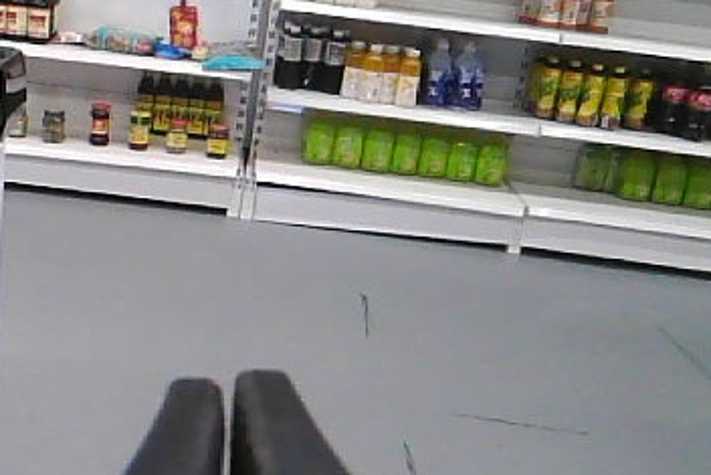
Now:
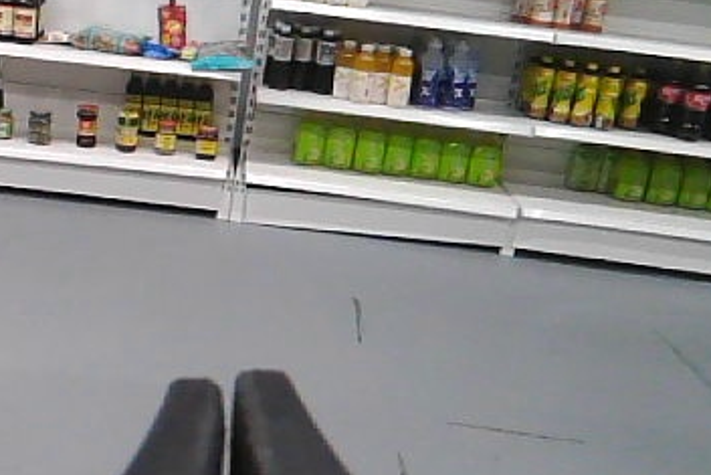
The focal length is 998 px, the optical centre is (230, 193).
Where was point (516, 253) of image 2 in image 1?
[522, 251]
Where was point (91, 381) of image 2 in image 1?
[105, 372]
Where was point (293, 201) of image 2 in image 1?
[303, 199]
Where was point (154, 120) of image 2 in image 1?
[166, 119]
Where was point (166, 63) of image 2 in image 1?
[177, 63]
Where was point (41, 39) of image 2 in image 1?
[54, 39]
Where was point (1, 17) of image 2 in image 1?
[15, 17]
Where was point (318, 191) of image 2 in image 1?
[327, 189]
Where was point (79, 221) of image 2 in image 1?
[92, 218]
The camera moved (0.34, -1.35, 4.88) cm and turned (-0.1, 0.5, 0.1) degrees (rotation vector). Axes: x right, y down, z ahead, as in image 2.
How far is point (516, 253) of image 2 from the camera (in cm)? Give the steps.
In image 1: (522, 251)
Lens distortion: small
Without the rotation = (522, 251) rotated by (0.1, -0.5, -0.1) degrees = (513, 249)
Parallax in y = 249 - 253 = -4 px, too small to triangulate
Depth by eye ~ 310.8 cm
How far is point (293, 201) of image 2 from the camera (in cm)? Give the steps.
In image 1: (303, 199)
Lens distortion: small
Without the rotation = (303, 199) rotated by (0.1, -0.5, -0.1) degrees = (294, 197)
Parallax in y = 197 - 201 = -4 px, too small to triangulate
Depth by eye ~ 322.1 cm
